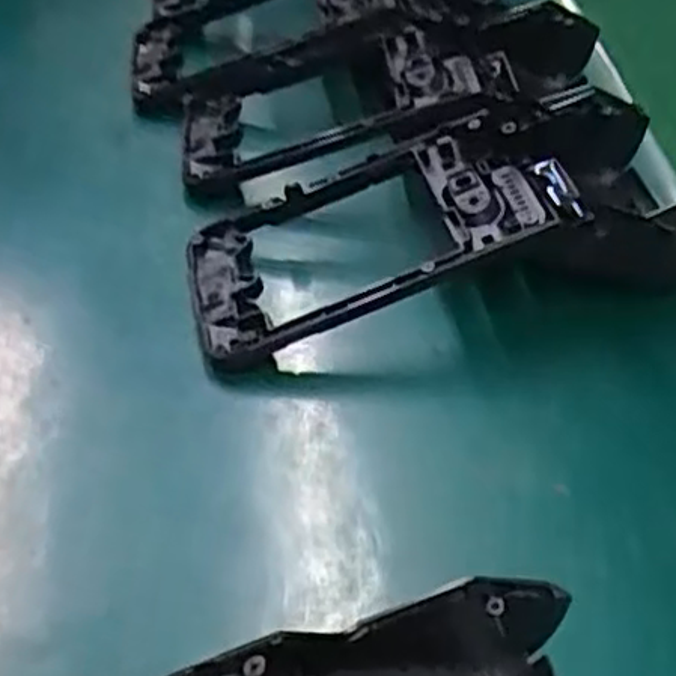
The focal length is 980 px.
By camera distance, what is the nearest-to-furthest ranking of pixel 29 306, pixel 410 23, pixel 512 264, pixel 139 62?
pixel 512 264 → pixel 29 306 → pixel 410 23 → pixel 139 62

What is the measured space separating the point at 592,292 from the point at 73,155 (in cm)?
23.4

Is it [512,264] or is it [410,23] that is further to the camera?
[410,23]

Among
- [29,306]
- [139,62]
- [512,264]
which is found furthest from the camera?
[139,62]

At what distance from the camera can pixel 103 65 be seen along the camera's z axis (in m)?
0.491

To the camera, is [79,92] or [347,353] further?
[79,92]

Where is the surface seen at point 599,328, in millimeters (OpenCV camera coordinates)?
(91, -3, 335)

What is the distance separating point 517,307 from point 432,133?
0.080 metres

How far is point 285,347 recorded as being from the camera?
329 millimetres

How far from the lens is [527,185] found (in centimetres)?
35.2

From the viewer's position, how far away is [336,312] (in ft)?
1.069

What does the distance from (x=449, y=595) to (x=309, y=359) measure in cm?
12.9

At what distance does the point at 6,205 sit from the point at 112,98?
8.1 cm

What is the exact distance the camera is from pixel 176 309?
0.352 metres

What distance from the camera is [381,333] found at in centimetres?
32.8

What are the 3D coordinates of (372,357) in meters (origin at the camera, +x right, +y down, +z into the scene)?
(0.012, 0.007, 0.331)

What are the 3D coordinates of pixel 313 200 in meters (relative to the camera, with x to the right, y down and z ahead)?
(-0.009, -0.051, 0.371)

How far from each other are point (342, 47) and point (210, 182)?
8.7 centimetres

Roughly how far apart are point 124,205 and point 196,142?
0.040 meters

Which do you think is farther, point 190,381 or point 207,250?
point 207,250

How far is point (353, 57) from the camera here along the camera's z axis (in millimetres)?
430

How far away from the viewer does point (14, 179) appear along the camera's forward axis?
425 millimetres

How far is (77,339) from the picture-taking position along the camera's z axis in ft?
1.139
